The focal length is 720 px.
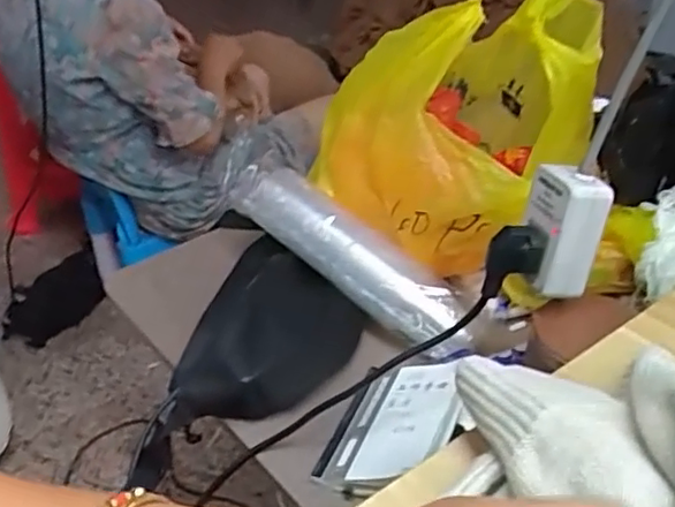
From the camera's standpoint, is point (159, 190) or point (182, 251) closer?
point (182, 251)

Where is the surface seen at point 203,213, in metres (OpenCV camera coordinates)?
(-0.246, -0.073, 1.328)

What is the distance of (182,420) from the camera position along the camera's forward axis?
0.62 metres

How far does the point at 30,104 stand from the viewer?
3.908ft

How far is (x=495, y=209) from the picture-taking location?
2.083ft

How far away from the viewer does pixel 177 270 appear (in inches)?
32.02

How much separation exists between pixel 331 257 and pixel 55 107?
2.315 feet

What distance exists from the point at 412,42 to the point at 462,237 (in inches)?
7.90

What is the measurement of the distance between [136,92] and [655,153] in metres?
0.81

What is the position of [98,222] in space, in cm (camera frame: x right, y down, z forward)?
(-49.7, -6.3, 151.0)

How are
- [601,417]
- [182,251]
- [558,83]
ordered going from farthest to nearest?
[182,251] > [558,83] > [601,417]

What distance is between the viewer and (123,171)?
1.27 m

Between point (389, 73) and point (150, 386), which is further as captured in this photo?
point (150, 386)

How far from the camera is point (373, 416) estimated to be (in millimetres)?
625

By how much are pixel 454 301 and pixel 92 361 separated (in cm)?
100.3

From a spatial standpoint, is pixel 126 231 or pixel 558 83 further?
pixel 126 231

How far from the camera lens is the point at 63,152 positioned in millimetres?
1252

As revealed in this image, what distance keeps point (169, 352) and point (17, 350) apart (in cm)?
89.4

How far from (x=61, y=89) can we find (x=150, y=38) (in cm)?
16.5

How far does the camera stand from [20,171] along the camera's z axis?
174.7 cm

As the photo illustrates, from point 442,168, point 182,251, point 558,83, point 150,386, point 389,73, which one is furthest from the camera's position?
point 150,386

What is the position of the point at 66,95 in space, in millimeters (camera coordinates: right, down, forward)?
(-432, -252, 1160)

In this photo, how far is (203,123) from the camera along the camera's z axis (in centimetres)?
117.5
